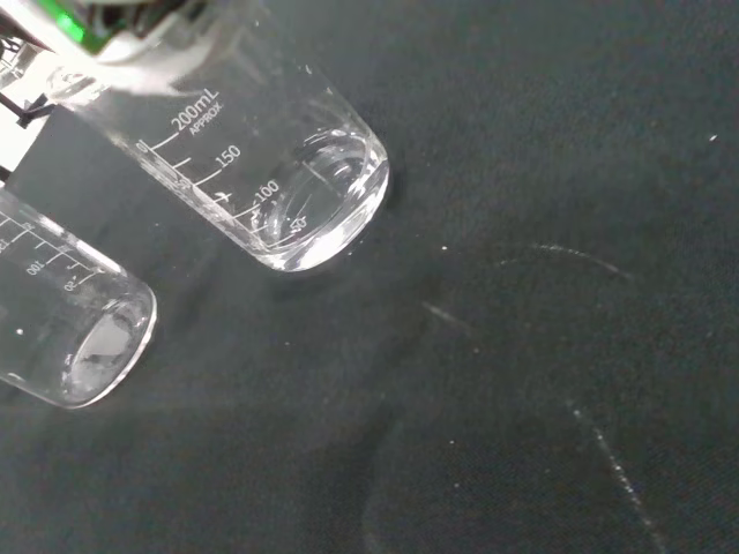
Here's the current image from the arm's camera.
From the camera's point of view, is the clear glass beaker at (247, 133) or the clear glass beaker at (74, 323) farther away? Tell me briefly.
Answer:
The clear glass beaker at (74, 323) sits farther back.
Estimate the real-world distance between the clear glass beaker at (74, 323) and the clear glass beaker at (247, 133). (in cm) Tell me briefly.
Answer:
Estimated: 11.8 centimetres.
